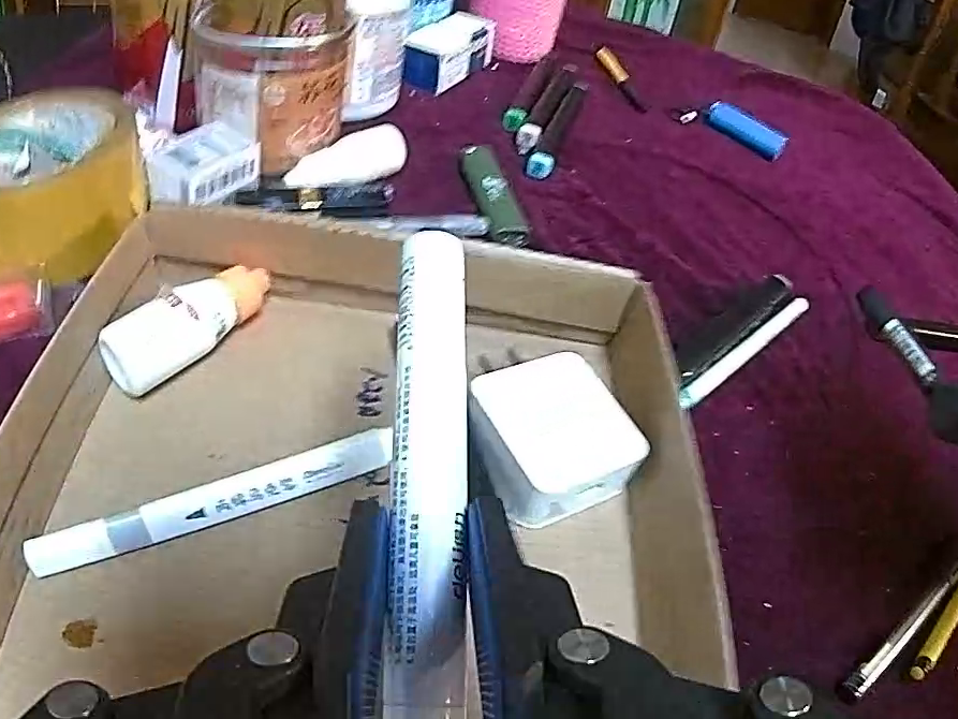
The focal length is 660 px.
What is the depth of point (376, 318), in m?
0.27
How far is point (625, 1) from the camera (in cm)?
127.8
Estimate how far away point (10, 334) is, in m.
0.24
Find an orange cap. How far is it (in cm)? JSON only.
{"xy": [247, 292], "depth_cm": 25.0}
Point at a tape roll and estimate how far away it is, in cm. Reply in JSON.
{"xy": [40, 181], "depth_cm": 23.6}
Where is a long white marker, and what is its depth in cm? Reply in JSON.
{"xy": [428, 439], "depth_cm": 12.9}
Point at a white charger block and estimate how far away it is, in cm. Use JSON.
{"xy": [555, 436], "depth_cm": 21.1}
